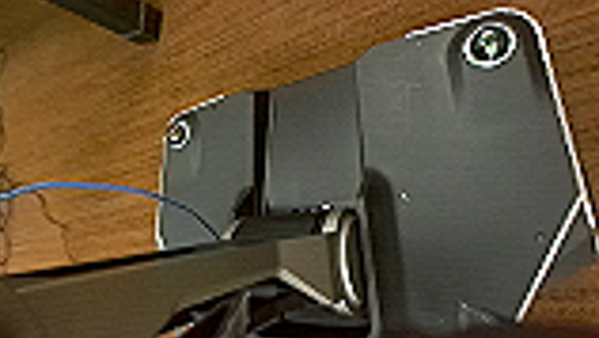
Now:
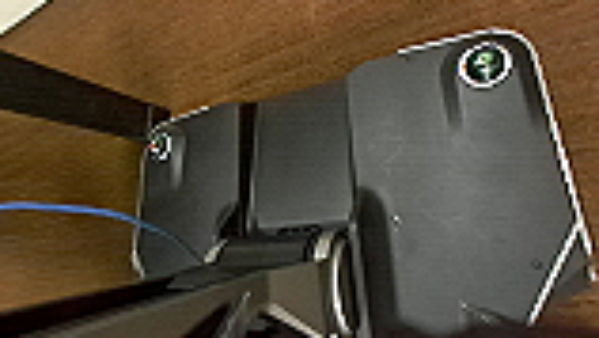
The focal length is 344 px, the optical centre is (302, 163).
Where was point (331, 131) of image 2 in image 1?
[341, 114]
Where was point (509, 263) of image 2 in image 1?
[512, 235]
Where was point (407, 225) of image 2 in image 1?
[414, 202]
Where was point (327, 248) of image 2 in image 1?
[335, 224]
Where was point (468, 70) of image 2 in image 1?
[473, 50]
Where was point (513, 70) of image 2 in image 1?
[517, 49]
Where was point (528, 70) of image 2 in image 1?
[532, 46]
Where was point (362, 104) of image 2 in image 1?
[369, 87]
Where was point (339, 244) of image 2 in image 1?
[346, 220]
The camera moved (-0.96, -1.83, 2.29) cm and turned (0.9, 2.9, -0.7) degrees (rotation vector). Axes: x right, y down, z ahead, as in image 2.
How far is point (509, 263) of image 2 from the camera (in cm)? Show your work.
Match in image 1: (512, 235)
Lens distortion: small
Corrected for the turn = (512, 235) rotated by (-0.9, -2.9, 0.7) degrees = (489, 241)
Disparity in y = 241 − 263 = -22 px
Pixels from centre = 241 − 163 = 78 px
Depth = (focal length × move down − pixels from centre × move ahead) / disparity = (344 × (-1.83) − 78 × 2.29) / (-22) = (-629.52 − 178.62) / (-22) = -808.14 / (-22) = 36.7 cm
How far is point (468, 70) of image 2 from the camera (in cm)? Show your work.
Match in image 1: (473, 50)
Lens distortion: small
Corrected for the turn = (473, 50) rotated by (-0.9, -2.9, 0.7) degrees = (452, 60)
Disparity in x = 452 − 468 = -16 px
Pixels from centre = 452 − 302 = 150 px
Depth = (focal length × move right − pixels from centre × move ahead) / disparity = (344 × (-0.96) − 150 × 2.29) / (-16) = (-330.24 − 343.5) / (-16) = -673.74 / (-16) = 42.1 cm
